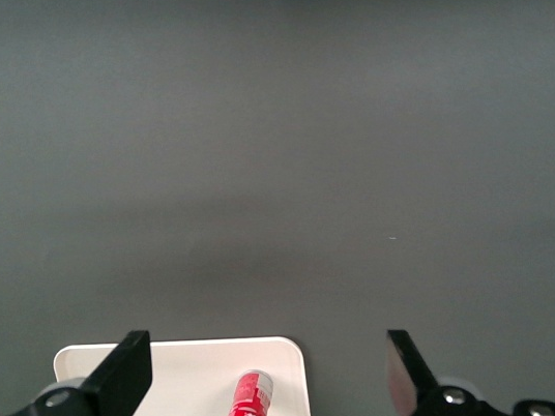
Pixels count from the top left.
[request] Nearer to camera: the spot at pixel (x=119, y=335), or the spot at pixel (x=379, y=190)? Return JSON.
[reply] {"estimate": "spot at pixel (x=379, y=190)"}
[request] Nearer to camera: the spot at pixel (x=298, y=155), or the spot at pixel (x=47, y=343)? Return JSON.
[reply] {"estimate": "spot at pixel (x=298, y=155)"}
[request] camera to the spot at pixel (x=396, y=322) distance pls
Give it in m. Return JSON.
[reply] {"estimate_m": 0.539}
[request] Range to the spot at pixel (x=519, y=254)? Give it in m. Return JSON.
[reply] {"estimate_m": 0.495}
[request] How far into the scene is the spot at pixel (x=290, y=245), counting from the camera? Give it in m. Return JSON.
[reply] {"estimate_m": 0.526}
[request] Can you estimate how far the spot at pixel (x=379, y=190) is from the spot at pixel (x=47, y=343)? Give it in m. Return JSON.
[reply] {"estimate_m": 0.536}
